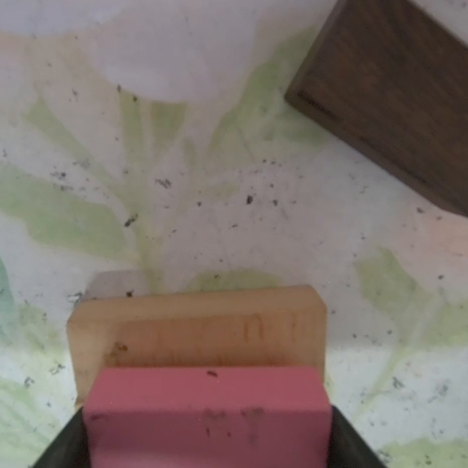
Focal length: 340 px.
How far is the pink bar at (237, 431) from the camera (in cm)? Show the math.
Real size ≈ 6.0 cm
Edges: (87, 433), (329, 431)
Apparent size = √((329 - 87)² + (433 - 431)²) = 242 px
Depth = focal length × real size / apparent size = 340 × 6.0 / 242 = 8.4 cm
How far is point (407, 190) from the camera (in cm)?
10.4
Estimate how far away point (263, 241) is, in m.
0.107
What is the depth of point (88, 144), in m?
0.099
